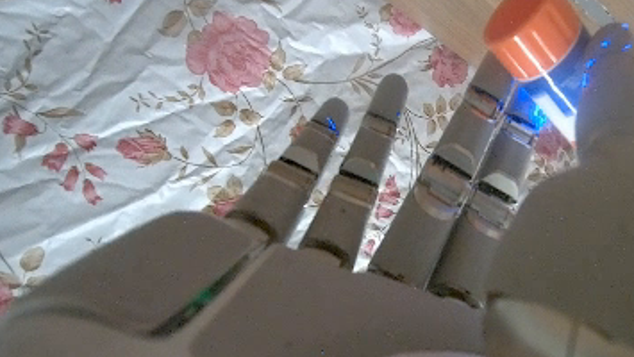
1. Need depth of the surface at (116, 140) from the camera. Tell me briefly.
The surface at (116, 140) sits about 47.1 cm away.
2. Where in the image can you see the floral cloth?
(52, 41)
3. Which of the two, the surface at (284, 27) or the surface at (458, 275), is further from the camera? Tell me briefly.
I think the surface at (284, 27).
